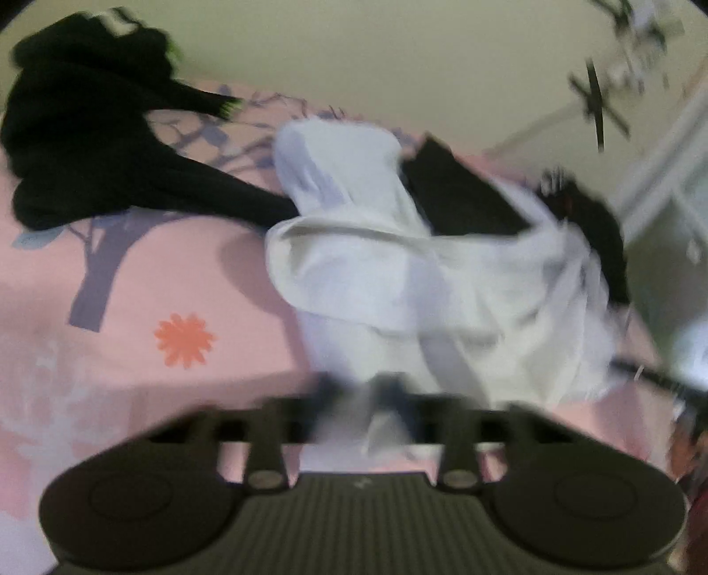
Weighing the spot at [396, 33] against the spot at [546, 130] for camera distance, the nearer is the spot at [396, 33].
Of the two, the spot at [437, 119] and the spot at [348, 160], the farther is the spot at [437, 119].
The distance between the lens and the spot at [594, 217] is forty centimetres.
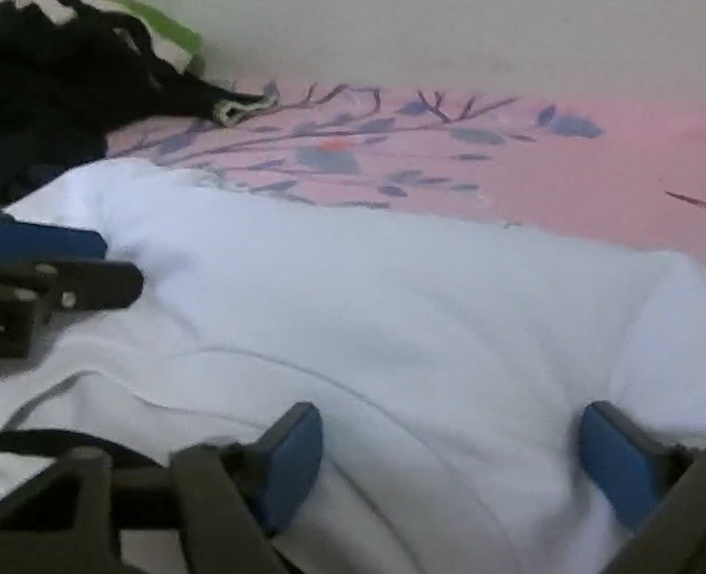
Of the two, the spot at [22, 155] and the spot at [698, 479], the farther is the spot at [22, 155].
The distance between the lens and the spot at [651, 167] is forty-two centimetres.
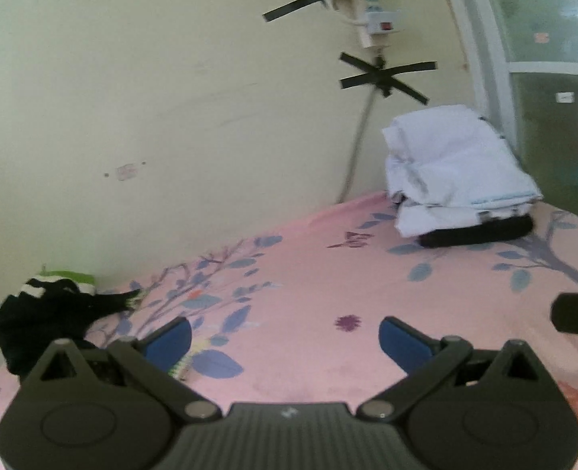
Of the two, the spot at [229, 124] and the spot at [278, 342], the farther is the spot at [229, 124].
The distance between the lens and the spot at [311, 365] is twenty-five centimetres.
